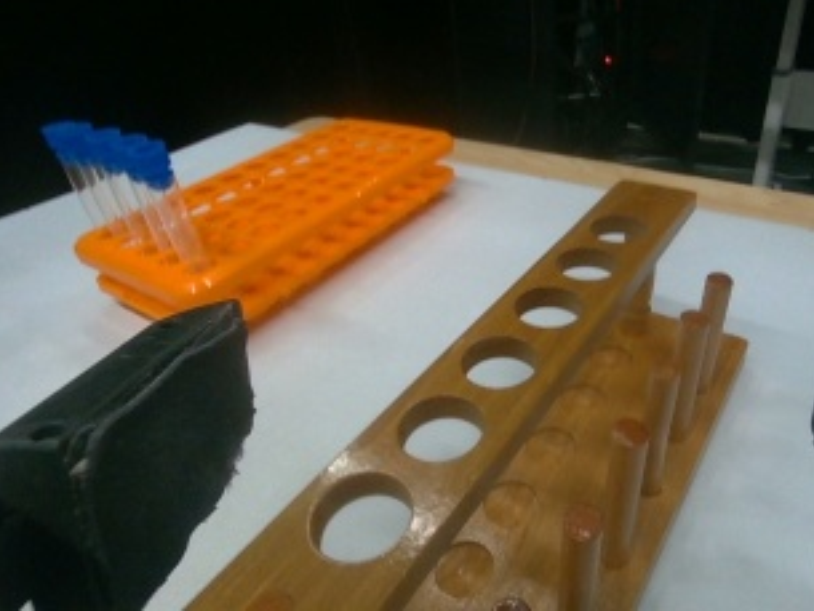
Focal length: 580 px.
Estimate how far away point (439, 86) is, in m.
1.65
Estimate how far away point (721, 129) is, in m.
2.10
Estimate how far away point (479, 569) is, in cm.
19.0
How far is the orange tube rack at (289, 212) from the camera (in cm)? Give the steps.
True size ≈ 24.2 cm
Edges: (119, 300), (449, 150)
Apparent size = sqrt((449 - 119)^2 + (300 - 150)^2) = 362 px
Distance = focal length * true size / apparent size = 580 * 24.2 / 362 = 38.8 cm
